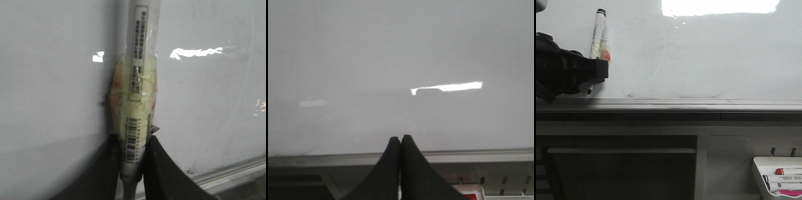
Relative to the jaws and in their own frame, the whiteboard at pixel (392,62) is 1cm left, 1cm up and 20cm forward.
